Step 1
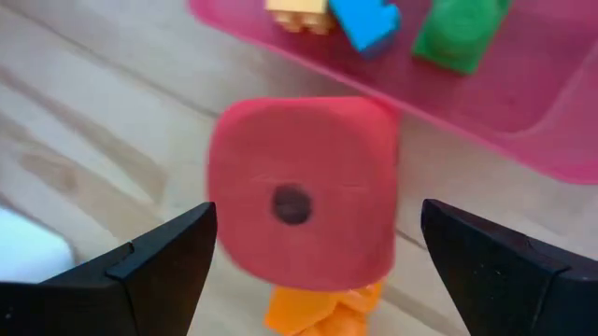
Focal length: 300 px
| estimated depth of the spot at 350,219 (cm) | 11.4 |
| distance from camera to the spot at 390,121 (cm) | 11.5 |
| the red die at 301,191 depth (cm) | 11.8 |
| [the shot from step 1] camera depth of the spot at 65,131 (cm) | 27.3 |
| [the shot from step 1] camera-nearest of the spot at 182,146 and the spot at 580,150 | spot at 580,150 |
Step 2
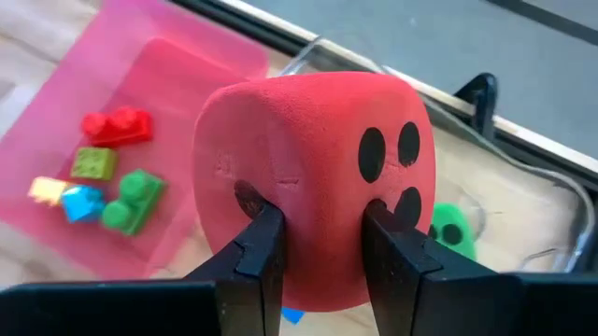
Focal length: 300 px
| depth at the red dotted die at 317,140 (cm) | 8.6 |
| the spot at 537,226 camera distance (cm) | 32.9 |
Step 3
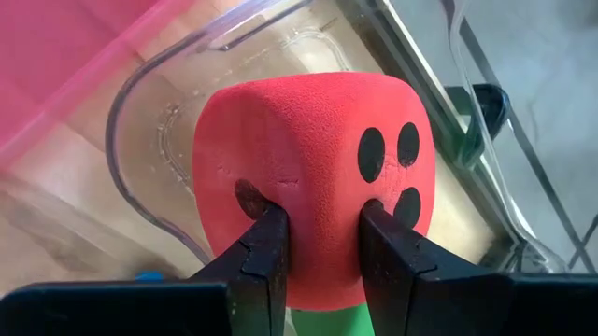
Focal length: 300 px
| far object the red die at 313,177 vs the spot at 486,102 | spot at 486,102 |
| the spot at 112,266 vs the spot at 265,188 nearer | spot at 265,188 |
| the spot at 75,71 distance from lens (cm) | 16.5 |
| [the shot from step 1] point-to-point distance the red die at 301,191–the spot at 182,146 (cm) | 14.6 |
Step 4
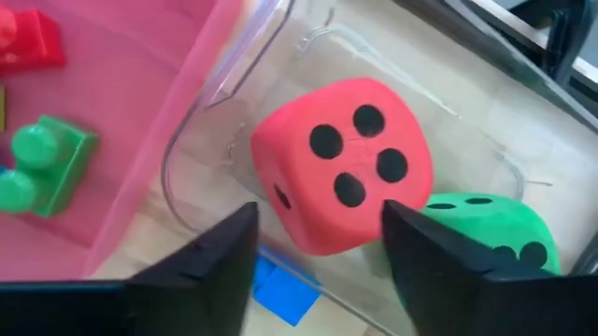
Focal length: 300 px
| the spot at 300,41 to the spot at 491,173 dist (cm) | 19.7 |
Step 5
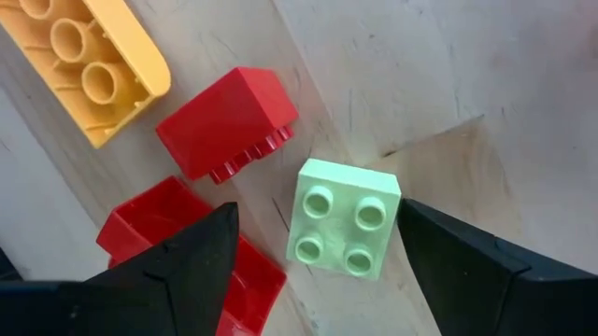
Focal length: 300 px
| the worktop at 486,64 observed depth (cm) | 9.2 |
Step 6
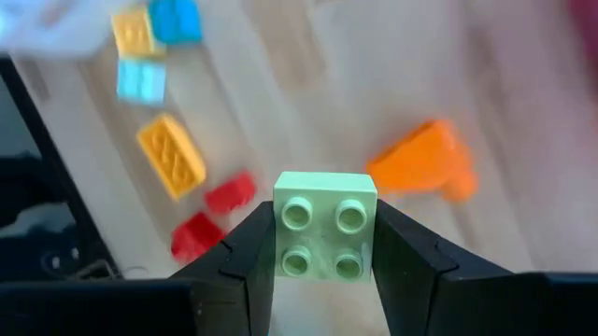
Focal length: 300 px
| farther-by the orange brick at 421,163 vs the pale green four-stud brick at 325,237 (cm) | 11.1 |
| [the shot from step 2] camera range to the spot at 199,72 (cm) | 36.6 |
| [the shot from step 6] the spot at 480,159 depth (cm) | 22.8 |
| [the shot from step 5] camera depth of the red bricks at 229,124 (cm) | 8.2 |
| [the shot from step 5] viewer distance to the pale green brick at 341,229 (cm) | 9.6 |
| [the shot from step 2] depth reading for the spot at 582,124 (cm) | 115.3 |
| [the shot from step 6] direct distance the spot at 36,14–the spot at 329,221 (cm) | 24.0 |
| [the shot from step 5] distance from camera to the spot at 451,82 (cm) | 9.6 |
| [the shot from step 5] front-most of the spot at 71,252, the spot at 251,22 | spot at 251,22 |
